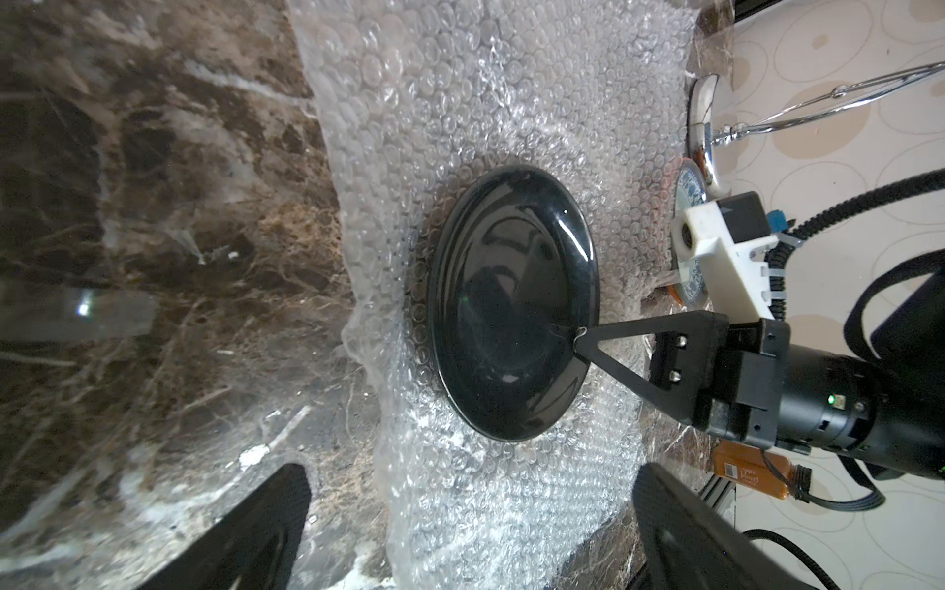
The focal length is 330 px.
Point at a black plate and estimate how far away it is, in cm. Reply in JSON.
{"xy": [513, 296], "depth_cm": 20.7}
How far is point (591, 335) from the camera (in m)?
0.231
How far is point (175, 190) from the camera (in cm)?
10.8
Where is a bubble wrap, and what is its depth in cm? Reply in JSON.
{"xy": [457, 89], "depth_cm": 18.0}
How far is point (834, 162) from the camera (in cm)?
50.2
